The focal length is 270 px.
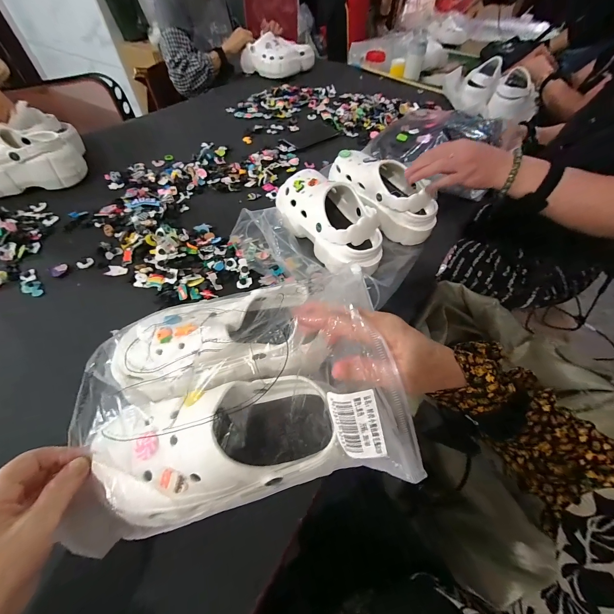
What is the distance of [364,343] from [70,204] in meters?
0.702

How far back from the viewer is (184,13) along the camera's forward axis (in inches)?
39.58

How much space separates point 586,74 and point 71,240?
85.47 inches

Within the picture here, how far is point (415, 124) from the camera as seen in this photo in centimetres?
67.5

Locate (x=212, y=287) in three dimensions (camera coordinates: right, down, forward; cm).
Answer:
(-15.7, -3.2, 45.5)

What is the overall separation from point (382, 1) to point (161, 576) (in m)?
2.818

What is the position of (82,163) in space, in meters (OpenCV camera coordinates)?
(-0.512, -0.328, 0.625)

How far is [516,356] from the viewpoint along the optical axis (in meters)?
0.696

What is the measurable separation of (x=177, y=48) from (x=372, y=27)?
1.618 m

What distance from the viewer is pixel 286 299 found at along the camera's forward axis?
343mm

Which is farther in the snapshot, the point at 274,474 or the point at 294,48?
the point at 294,48

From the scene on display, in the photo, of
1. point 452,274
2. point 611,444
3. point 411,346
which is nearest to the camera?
point 411,346

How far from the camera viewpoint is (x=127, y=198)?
1.869 ft

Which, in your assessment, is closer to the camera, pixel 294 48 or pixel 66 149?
pixel 66 149

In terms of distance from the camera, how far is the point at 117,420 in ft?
0.797

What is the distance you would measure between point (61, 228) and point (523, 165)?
844mm

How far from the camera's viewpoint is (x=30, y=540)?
0.632ft

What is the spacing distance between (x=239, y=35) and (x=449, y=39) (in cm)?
164.6

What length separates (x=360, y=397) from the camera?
214mm

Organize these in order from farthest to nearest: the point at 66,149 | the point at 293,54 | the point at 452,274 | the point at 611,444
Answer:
1. the point at 293,54
2. the point at 452,274
3. the point at 66,149
4. the point at 611,444

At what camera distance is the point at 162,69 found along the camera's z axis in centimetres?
112.3

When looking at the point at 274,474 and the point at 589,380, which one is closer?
the point at 274,474

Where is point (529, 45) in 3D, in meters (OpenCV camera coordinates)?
(1.335, -1.569, 1.645)
